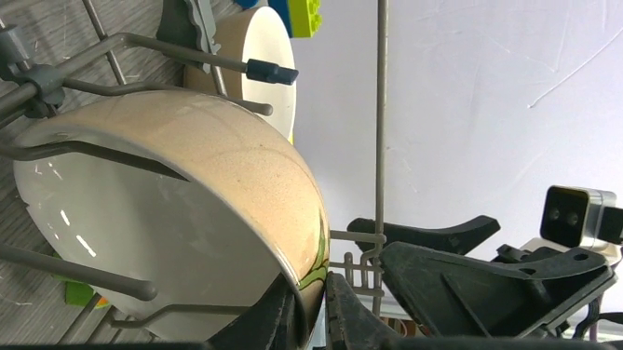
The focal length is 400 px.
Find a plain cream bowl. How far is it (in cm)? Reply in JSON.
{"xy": [205, 235], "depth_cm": 17.8}
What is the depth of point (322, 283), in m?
0.128
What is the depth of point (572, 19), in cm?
41.5
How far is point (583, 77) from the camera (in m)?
0.451
